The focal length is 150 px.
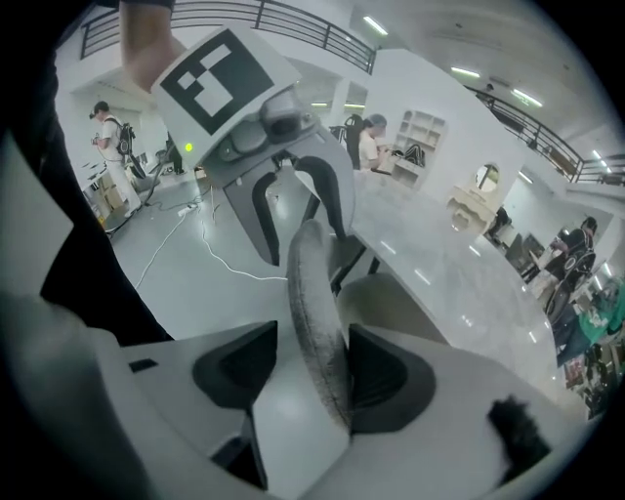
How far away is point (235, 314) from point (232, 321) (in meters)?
0.05

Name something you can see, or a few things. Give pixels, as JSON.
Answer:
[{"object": "backrest", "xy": [308, 283]}]

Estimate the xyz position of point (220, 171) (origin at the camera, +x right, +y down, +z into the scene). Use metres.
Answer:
(-0.073, -0.061, 0.094)

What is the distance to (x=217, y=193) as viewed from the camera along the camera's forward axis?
1.78m

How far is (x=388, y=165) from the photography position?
298.7cm

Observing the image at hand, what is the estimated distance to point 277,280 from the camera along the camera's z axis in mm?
1034

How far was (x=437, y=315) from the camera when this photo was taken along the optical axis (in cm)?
18.1

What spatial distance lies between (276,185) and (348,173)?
97.40 inches

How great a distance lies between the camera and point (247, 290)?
37.01 inches

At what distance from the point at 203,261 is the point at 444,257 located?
4.722ft

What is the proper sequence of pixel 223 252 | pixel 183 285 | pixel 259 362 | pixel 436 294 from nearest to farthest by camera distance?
pixel 259 362 → pixel 436 294 → pixel 183 285 → pixel 223 252

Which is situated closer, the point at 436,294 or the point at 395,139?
the point at 436,294

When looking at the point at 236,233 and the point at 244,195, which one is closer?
the point at 244,195

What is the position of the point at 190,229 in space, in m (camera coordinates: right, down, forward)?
(-1.285, -0.220, 1.251)

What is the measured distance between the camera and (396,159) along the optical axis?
9.240ft

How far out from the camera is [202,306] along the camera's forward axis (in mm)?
798

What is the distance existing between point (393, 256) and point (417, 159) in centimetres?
363.1

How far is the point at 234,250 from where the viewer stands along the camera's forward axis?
1.16 metres
